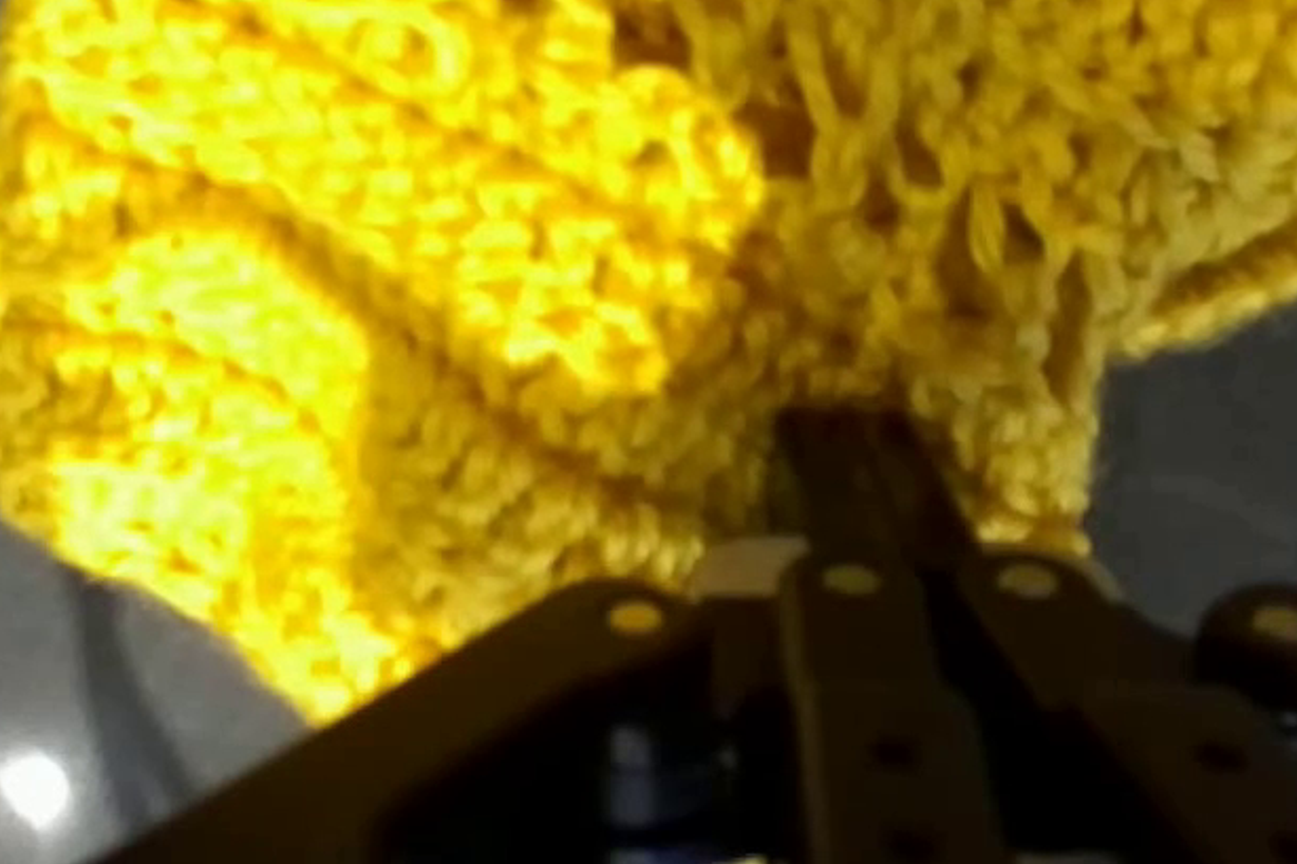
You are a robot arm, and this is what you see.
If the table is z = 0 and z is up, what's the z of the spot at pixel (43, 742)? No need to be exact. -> 0 cm
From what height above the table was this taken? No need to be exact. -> 19 cm
